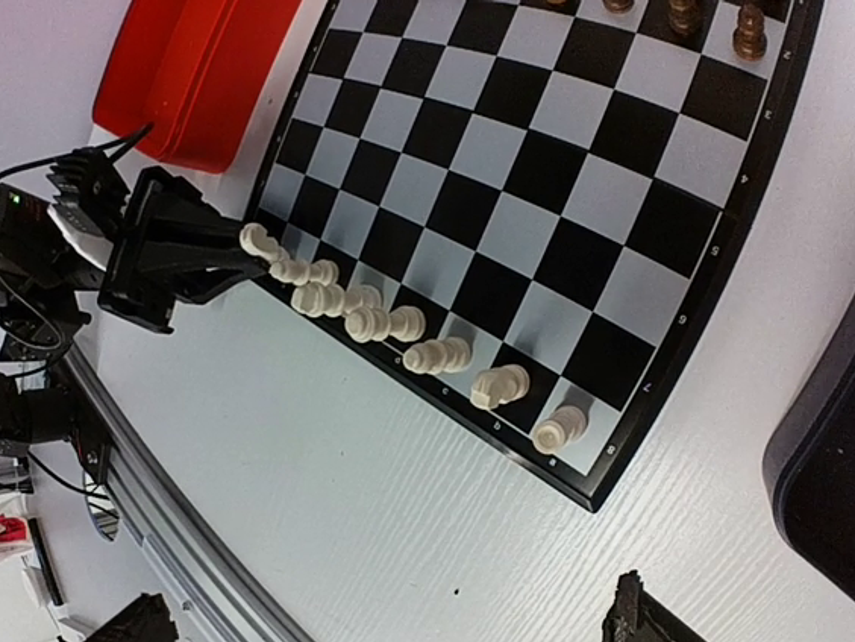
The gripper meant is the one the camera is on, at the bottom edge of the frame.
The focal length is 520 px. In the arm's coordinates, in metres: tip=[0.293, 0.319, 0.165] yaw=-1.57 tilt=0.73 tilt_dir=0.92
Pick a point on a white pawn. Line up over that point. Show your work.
White pawn: pixel (567, 424)
Where the gripper would land: (584, 468)
Gap right in the picture ≈ -0.005 m
Gap up in the picture ≈ 0.021 m
Picture right, in the arm's axes = (cos(yaw), sin(yaw)) = (cos(-1.57), sin(-1.57)) = (0.001, -1.000)
Picture up, in the arm's axes = (-sin(yaw), cos(yaw)) = (1.000, 0.001)
Move = gap right * picture right + gap up * picture up = -0.005 * (0.001, -1.000) + 0.021 * (1.000, 0.001) = (0.021, 0.005) m
New position = tip + move = (0.293, 0.319) + (0.021, 0.005) = (0.314, 0.324) m
Length of the move = sqrt(0.021^2 + 0.005^2) = 0.022 m
Lined up before moving (within 0.02 m)? 0.022 >= 0.02, so no
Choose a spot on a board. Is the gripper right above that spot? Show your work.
Board: pixel (543, 175)
Where the gripper would land: (584, 468)
Gap right in the picture ≈ -0.016 m
Gap up in the picture ≈ 0.132 m
Picture right, in the arm's axes = (cos(yaw), sin(yaw)) = (cos(-1.57), sin(-1.57)) = (0.001, -1.000)
Picture up, in the arm's axes = (-sin(yaw), cos(yaw)) = (1.000, 0.001)
Move = gap right * picture right + gap up * picture up = -0.016 * (0.001, -1.000) + 0.132 * (1.000, 0.001) = (0.132, 0.016) m
New position = tip + move = (0.293, 0.319) + (0.132, 0.016) = (0.425, 0.335) m
Length of the move = sqrt(0.132^2 + 0.016^2) = 0.133 m
Lined up (within 0.02 m)? 0.133 >= 0.02, so no
